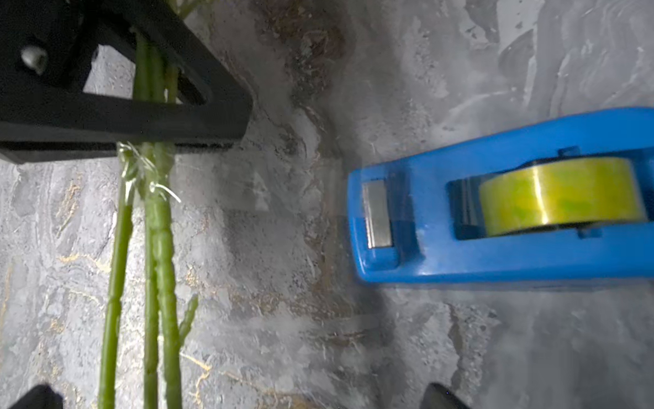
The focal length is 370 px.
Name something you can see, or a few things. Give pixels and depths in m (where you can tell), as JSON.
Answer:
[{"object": "crinkled clear strip", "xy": [141, 170]}, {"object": "tape", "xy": [544, 199], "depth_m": 0.141}]

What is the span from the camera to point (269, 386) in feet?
0.601

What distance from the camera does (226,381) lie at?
18.4 centimetres

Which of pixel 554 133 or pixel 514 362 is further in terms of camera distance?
pixel 514 362

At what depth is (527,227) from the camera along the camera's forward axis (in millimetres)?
146

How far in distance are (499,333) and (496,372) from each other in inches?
0.61

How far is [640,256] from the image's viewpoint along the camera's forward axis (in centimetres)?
14.4

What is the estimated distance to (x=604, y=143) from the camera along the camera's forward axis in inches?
6.03

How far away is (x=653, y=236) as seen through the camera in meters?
0.145

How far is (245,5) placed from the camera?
0.728 feet

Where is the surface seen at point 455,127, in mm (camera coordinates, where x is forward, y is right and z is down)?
(203, 60, -36)

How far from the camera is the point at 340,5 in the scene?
218mm

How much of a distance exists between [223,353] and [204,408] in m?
0.027

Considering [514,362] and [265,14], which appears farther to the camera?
[265,14]

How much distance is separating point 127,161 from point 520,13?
0.203 m

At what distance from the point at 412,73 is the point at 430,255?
0.312ft

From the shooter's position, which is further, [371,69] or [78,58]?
[371,69]

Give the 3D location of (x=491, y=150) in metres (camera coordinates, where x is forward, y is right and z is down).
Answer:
(0.164, 0.061, -0.020)
